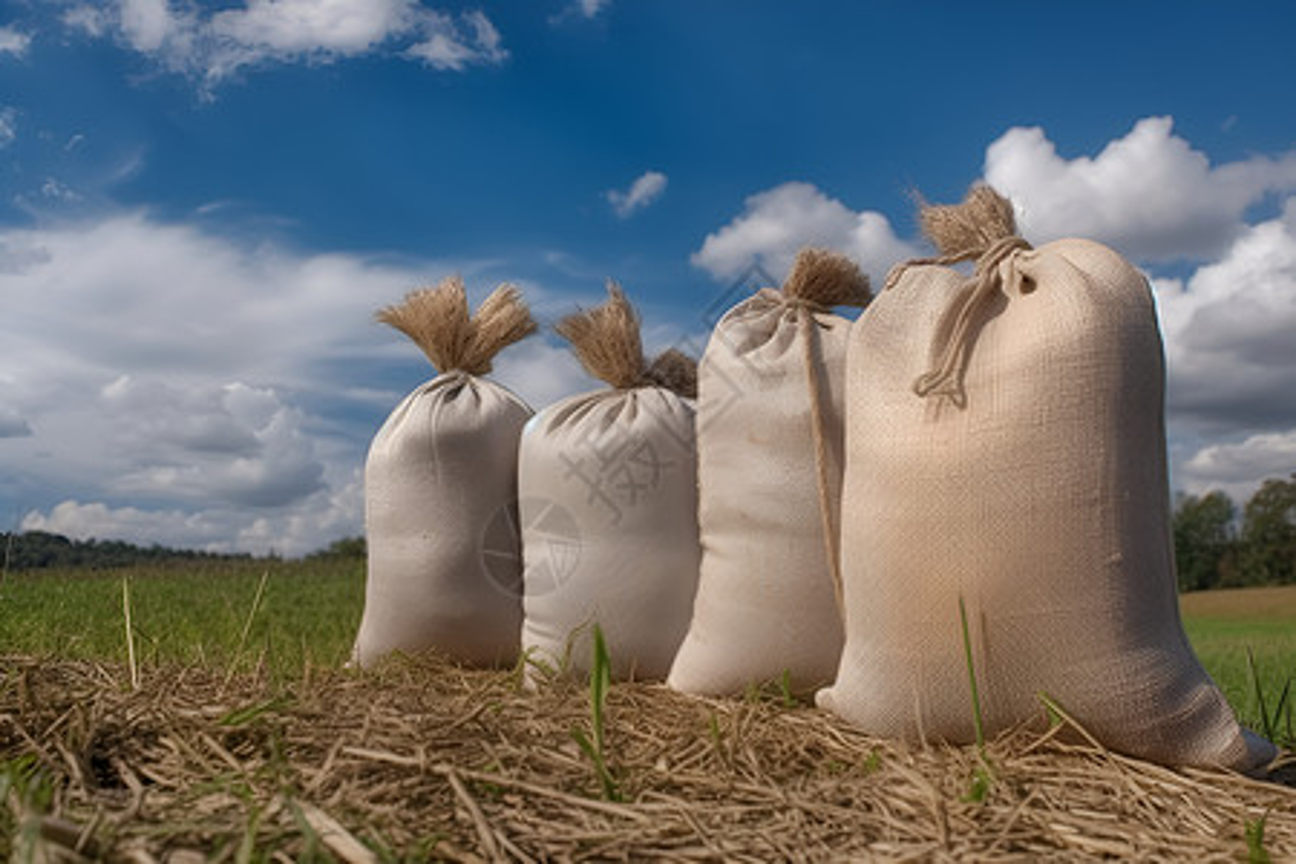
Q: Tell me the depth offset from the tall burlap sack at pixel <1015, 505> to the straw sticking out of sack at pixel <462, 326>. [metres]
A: 1.09 m.
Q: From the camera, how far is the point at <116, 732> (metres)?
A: 2.31 m.
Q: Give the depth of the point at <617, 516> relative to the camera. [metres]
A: 3.01 m.
